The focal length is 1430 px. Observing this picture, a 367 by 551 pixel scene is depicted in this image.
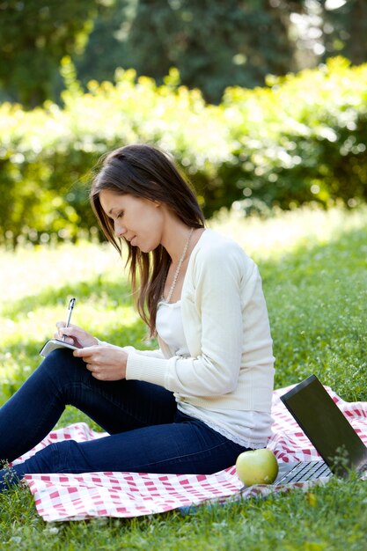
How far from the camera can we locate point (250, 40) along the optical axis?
47456mm

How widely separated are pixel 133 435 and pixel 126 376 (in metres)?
0.24

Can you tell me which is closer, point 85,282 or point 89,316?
point 89,316

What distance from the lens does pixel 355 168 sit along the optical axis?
18265 millimetres

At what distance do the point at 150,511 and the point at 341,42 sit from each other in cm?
4575

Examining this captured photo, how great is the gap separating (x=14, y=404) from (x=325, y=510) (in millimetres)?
1579

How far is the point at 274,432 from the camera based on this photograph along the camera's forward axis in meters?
6.56

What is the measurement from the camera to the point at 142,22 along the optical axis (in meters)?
48.8

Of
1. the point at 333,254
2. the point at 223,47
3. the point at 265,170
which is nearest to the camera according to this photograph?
the point at 333,254

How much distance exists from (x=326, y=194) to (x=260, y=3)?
28.2m

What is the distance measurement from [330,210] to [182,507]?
12.1 meters

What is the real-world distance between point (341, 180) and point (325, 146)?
890 millimetres

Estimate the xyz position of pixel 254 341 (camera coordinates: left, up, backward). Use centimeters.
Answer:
(-27, -24, -535)

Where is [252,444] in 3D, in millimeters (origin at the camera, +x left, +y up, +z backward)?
(-261, -644, -5456)

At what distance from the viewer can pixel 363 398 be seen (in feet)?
23.2

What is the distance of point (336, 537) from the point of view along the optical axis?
4.11 metres

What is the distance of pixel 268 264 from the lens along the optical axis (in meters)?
12.7

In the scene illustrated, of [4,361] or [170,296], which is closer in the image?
[170,296]

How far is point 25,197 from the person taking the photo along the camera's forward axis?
740 inches

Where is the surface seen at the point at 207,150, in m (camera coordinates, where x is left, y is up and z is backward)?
(-0.29, 1.54, -17.58)

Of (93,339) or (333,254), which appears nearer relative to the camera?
(93,339)

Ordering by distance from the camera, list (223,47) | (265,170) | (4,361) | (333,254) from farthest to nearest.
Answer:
(223,47) > (265,170) > (333,254) > (4,361)

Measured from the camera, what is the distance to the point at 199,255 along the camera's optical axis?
5.27 metres
